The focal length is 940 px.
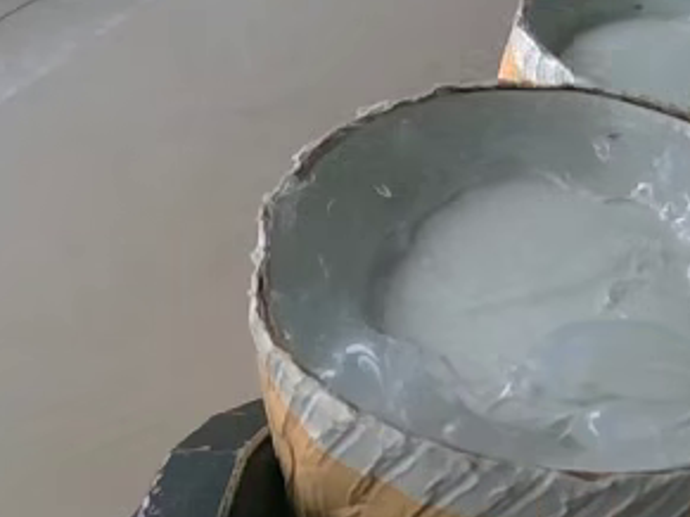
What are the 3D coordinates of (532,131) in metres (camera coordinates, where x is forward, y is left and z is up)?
(0.098, -0.020, 0.013)

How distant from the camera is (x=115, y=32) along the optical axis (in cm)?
32.6

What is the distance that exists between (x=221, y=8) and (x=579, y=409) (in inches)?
11.74

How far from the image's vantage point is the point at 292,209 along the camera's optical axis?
8.7 centimetres

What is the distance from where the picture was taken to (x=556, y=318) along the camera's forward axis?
7.8cm

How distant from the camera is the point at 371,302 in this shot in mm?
79

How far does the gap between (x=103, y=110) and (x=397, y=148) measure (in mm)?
207

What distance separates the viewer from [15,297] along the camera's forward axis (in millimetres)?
217

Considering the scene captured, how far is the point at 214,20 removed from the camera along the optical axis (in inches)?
13.23

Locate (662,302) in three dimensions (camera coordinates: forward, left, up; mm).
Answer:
(80, -28, -4)

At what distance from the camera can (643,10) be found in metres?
0.161

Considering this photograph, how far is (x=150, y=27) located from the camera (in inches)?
12.95

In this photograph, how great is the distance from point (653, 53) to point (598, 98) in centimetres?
5.6

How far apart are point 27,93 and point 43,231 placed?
71 mm

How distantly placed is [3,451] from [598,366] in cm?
13.9

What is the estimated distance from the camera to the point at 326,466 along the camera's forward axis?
70 millimetres

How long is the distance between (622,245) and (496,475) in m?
0.034

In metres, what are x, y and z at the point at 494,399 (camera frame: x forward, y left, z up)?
(0.069, -0.011, -0.011)
